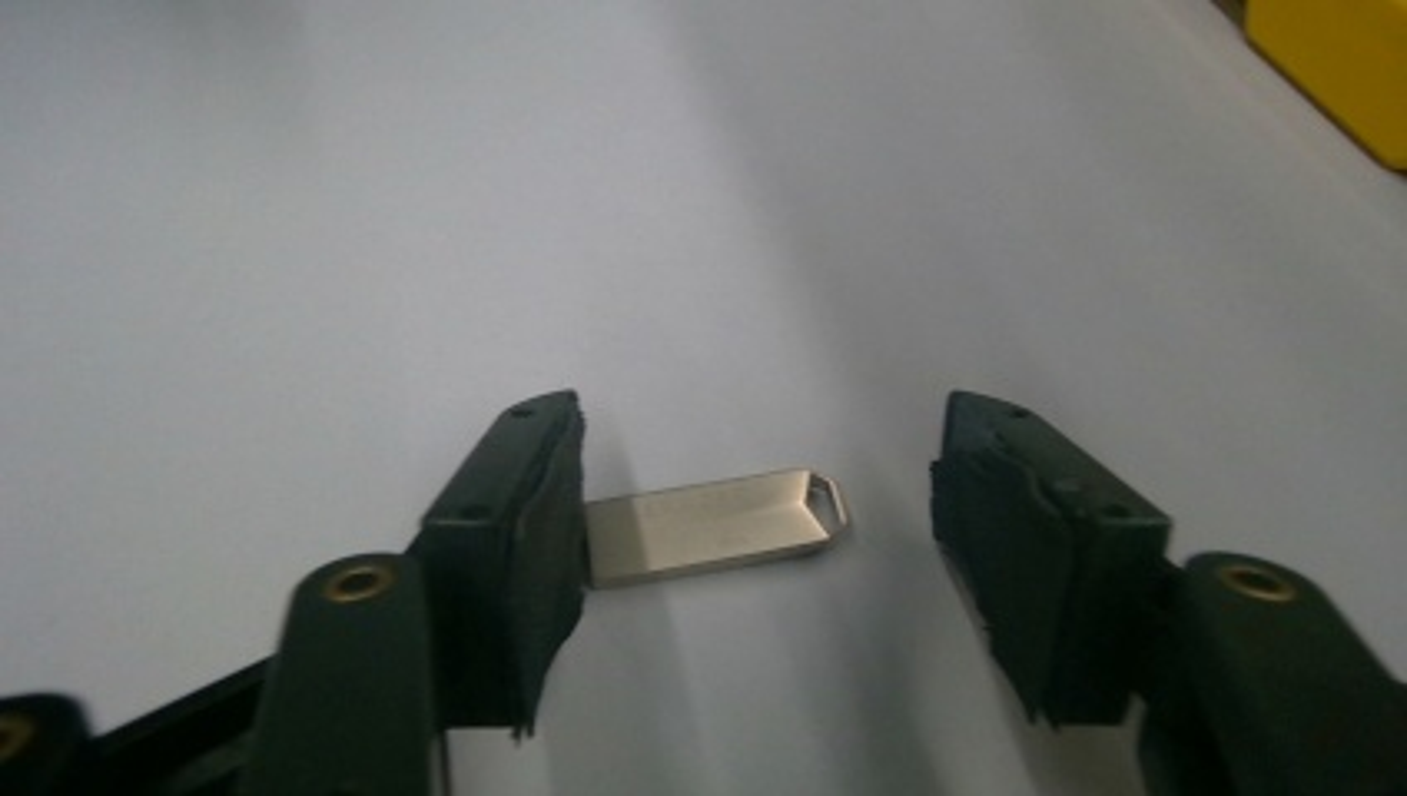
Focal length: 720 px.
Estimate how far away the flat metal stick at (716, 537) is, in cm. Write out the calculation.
Real span ≈ 1.4 cm
Edge pixels: (708, 481), (722, 570)
Span in pixels = sqrt((722 - 708)^2 + (570 - 481)^2) = 90 px
Depth = focal length * real span / span in pixels = 720 * 1.4 / 90 = 11.2 cm
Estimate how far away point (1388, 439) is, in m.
0.12
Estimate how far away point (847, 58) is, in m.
0.17
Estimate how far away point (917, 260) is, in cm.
13.8
